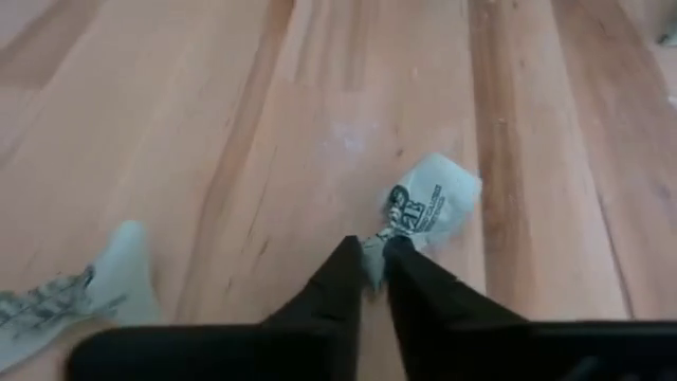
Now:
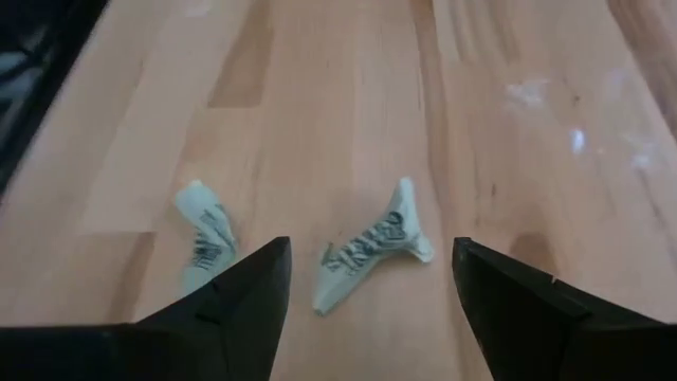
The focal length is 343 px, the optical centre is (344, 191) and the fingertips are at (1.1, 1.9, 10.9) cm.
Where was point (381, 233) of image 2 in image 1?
[59, 293]
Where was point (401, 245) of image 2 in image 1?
[89, 310]
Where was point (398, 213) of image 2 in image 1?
[93, 267]
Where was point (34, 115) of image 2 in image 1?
out of view
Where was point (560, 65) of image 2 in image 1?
[399, 109]
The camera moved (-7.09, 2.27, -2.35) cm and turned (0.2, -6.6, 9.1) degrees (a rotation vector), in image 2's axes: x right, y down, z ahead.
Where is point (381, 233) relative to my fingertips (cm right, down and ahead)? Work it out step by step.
Match in image 1: (59, 293)
Lens distortion: small
With the camera's turn undone = (59, 293) rotated by (-0.2, 6.6, -9.1) degrees = (137, 324)
Parallax in x = 137 - 381 = -244 px
Pixels from centre = 137 - 344 = -207 px
Depth = (focal length · move right - pixels from centre · move ahead) / parallax = (343 · (-7.09) - (-207) · (-2.35)) / (-244) = (-2431.87 - 486.45) / (-244) = -2918.32 / (-244) = 12.0 cm
Right of the camera = (x - centre x) · depth / focal length = (381 - 344) · 12.0 / 343 = 1.3 cm
Down from the camera = (y - centre y) · depth / focal length = (233 - 191) · 12.0 / 343 = 1.5 cm
From the fingertips = (right, down, depth) - fingertips = (1.3, 1.5, 12.0) - (1.1, 1.9, 10.9) = (0.2, -0.4, 1.1) cm
Is that point where the fingertips would close? maybe
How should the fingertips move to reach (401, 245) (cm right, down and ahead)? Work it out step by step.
Match in image 1: (89, 310)
Lens distortion: small
With the camera's turn undone = (89, 310) rotated by (-0.2, 6.6, -9.1) degrees = (165, 336)
Parallax in x = 165 - 401 = -236 px
Pixels from centre = 165 - 344 = -179 px
Depth = (focal length · move right - pixels from centre · move ahead) / parallax = (343 · (-7.09) - (-179) · (-2.35)) / (-236) = (-2431.87 - 420.65) / (-236) = -2852.52 / (-236) = 12.1 cm
Right of the camera = (x - centre x) · depth / focal length = (401 - 344) · 12.1 / 343 = 2.0 cm
Down from the camera = (y - centre y) · depth / focal length = (245 - 191) · 12.1 / 343 = 1.9 cm
From the fingertips = (right, down, depth) - fingertips = (2.0, 1.9, 12.1) - (1.1, 1.9, 10.9) = (0.9, 0.0, 1.2) cm
Is that point where the fingertips would close? maybe
